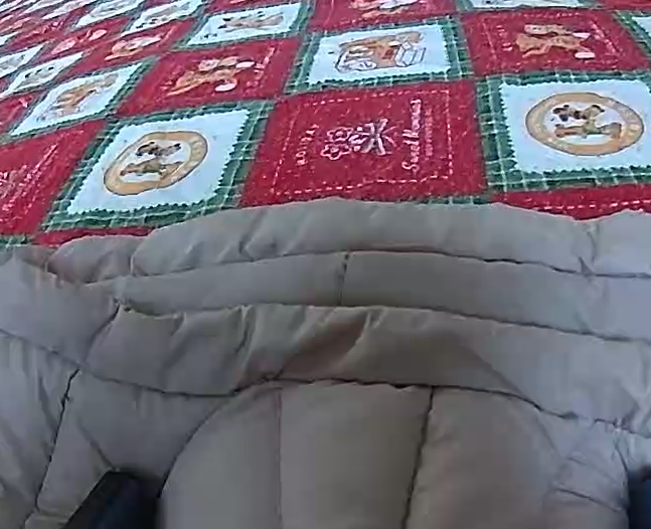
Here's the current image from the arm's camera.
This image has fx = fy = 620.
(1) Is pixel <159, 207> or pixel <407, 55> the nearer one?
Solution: Pixel <159, 207>
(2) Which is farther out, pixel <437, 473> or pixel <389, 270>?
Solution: Pixel <389, 270>
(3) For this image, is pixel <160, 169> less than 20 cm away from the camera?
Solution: No
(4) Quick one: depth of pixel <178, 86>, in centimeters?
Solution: 33 cm
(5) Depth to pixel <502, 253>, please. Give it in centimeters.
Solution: 11 cm
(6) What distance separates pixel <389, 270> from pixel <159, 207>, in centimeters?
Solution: 15 cm
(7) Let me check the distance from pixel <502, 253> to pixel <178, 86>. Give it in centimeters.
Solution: 27 cm
